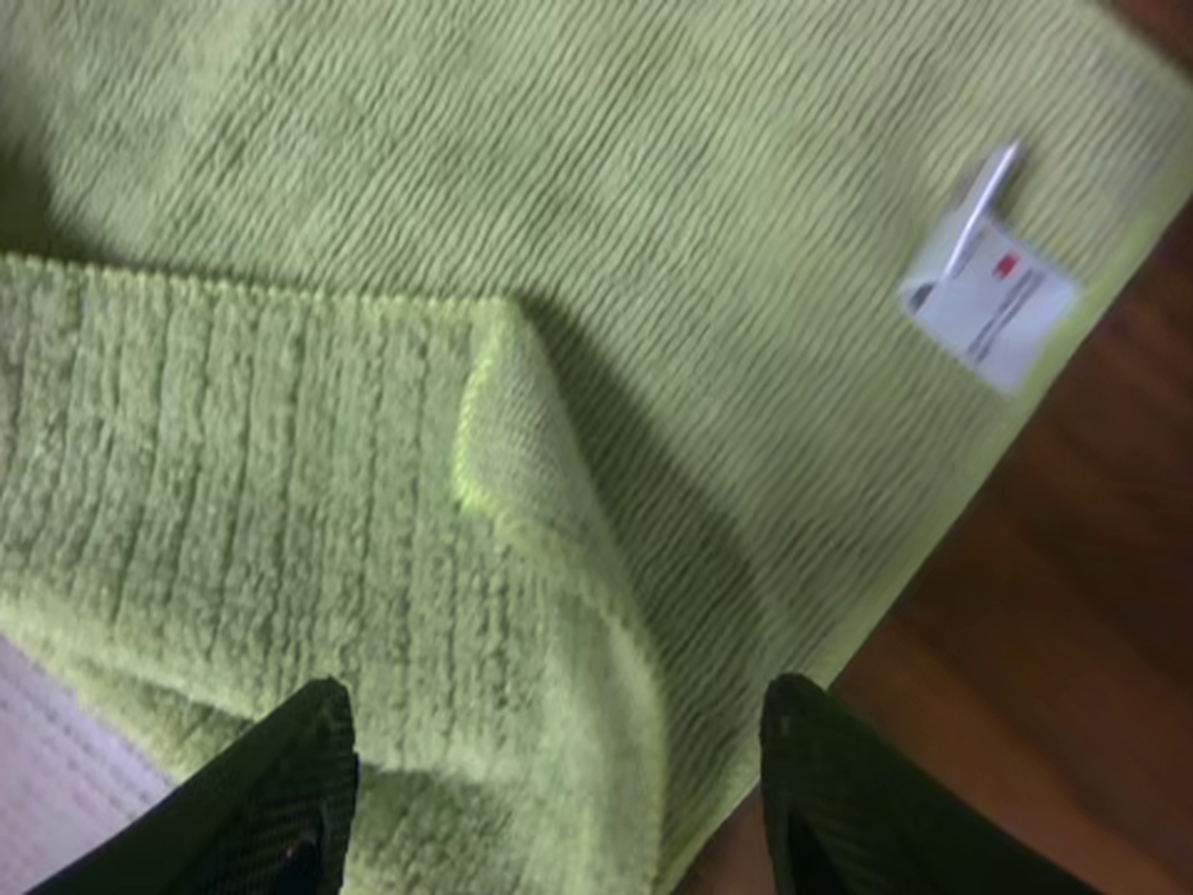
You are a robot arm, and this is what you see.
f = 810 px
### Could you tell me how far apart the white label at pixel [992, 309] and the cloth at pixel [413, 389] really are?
9.7 centimetres

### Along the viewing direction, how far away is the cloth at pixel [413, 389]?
14.0 centimetres

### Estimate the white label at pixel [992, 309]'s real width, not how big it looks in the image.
2.0 centimetres

